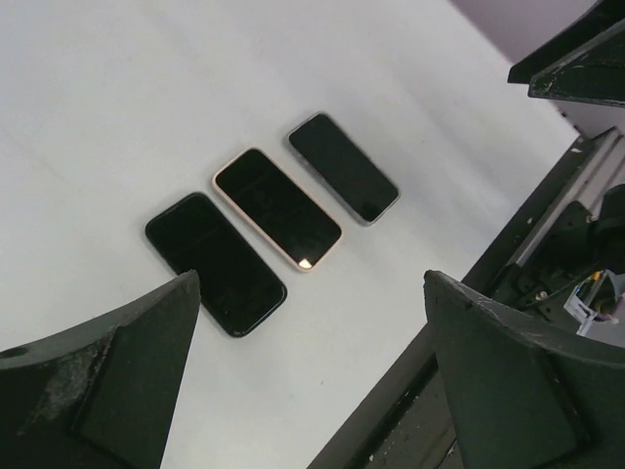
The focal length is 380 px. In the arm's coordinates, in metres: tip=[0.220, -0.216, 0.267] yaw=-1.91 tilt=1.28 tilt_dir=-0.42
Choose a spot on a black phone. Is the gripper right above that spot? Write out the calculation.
Black phone: at (339, 163)
Going straight down, the gripper lands at: (246, 349)
Error right in the picture ≈ 0.099 m
Error up in the picture ≈ 0.224 m
Picture right, in the arm's axes = (cos(yaw), sin(yaw)) = (cos(-1.91), sin(-1.91)) = (-0.333, -0.943)
Picture up, in the arm's axes = (-sin(yaw), cos(yaw)) = (0.943, -0.333)
Move = error right × picture right + error up × picture up = 0.099 × (-0.333, -0.943) + 0.224 × (0.943, -0.333) = (0.178, -0.168) m
Target = tip + move = (0.220, -0.216) + (0.178, -0.168) = (0.398, -0.384) m
Distance to move = √(0.178² + (-0.168)²) = 0.245 m
Lined up (within 0.02 m)? 0.245 ≥ 0.02, so no
